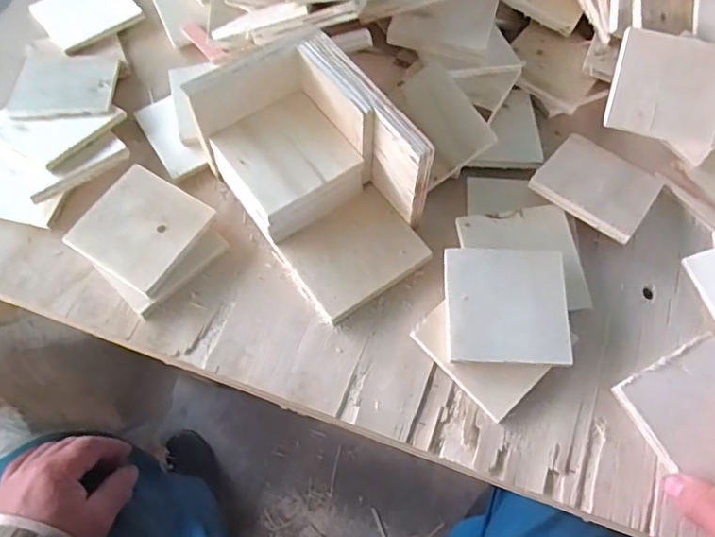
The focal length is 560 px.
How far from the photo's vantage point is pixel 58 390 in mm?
628

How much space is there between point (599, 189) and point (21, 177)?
20.22 inches

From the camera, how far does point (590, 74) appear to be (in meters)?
0.553

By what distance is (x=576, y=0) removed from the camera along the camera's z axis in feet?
1.873

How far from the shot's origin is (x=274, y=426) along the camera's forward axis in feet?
3.417

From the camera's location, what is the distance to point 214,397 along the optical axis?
108.1cm

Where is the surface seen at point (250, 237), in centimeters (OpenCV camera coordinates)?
(-9.5, -2.7, 49.9)

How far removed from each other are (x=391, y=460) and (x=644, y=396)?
2.200 ft

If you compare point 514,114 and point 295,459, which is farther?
point 295,459

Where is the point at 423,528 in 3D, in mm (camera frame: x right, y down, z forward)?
(114, 446, 962)

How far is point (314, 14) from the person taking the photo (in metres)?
0.477

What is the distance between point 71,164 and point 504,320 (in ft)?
1.340

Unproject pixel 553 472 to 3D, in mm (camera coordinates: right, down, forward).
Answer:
(142, 148, 406)

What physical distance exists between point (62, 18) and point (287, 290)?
0.455 meters

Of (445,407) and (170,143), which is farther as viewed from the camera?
(170,143)

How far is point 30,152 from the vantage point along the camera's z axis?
51.3 centimetres

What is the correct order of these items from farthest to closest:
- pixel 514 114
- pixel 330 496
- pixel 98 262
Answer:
pixel 330 496, pixel 514 114, pixel 98 262

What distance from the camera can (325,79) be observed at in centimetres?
44.7

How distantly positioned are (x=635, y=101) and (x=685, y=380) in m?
0.252

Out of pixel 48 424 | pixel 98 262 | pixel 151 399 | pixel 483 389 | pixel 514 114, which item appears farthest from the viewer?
pixel 151 399

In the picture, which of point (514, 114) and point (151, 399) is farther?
point (151, 399)

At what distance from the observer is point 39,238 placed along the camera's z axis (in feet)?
1.694

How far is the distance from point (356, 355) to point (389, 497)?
0.639 m
